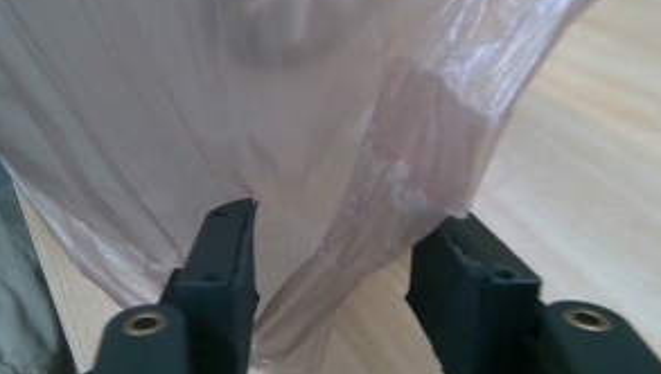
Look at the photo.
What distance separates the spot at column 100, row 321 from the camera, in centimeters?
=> 17.2 centimeters from the camera.
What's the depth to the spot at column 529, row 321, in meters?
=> Somewhere near 0.075 meters.
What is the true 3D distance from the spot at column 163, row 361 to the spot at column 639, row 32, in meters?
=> They're about 0.250 meters apart.
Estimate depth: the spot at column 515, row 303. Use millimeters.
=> Estimated at 74 millimeters.
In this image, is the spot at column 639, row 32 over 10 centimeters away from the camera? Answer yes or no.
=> yes
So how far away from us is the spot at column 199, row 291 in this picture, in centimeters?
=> 7.1 centimeters from the camera.
